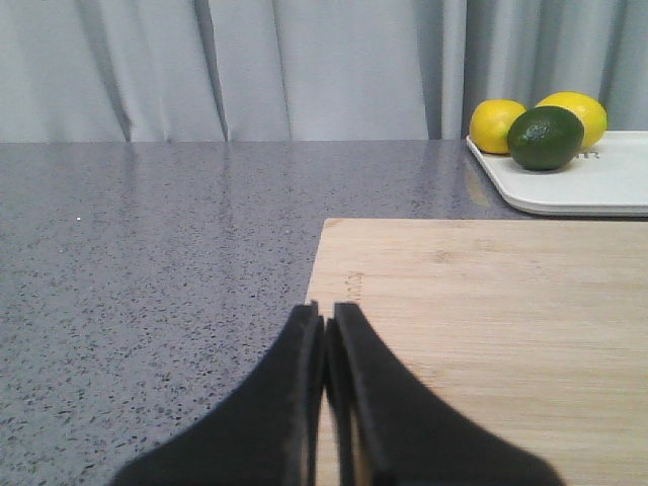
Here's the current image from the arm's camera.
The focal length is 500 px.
closer: the spot at (380,90) or the spot at (308,402): the spot at (308,402)
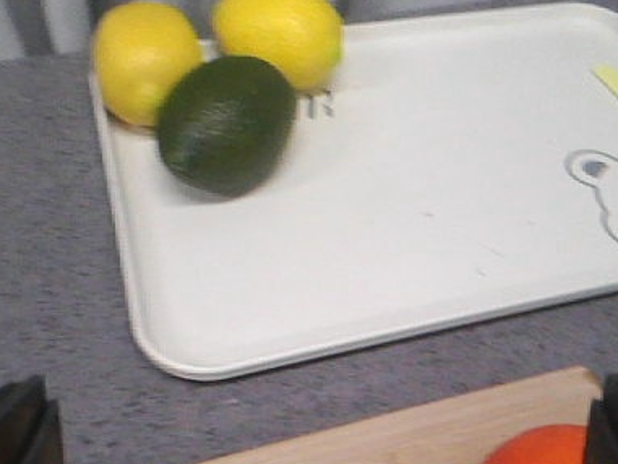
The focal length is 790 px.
closer: the spot at (187,151) or the spot at (498,10): the spot at (187,151)
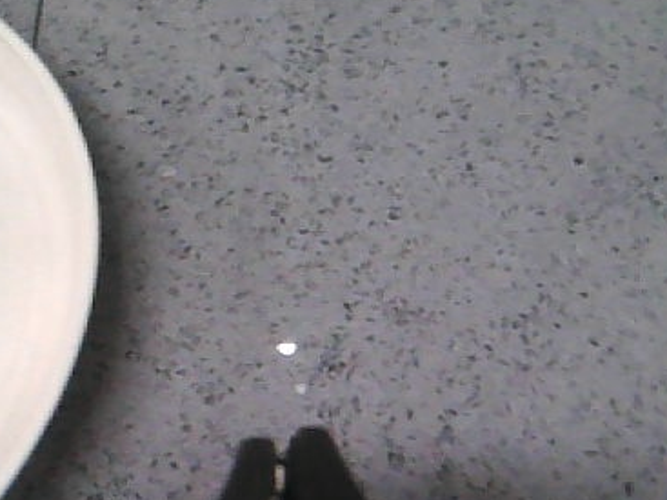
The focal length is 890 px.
closer: the spot at (433,117) or the spot at (53,284): the spot at (53,284)
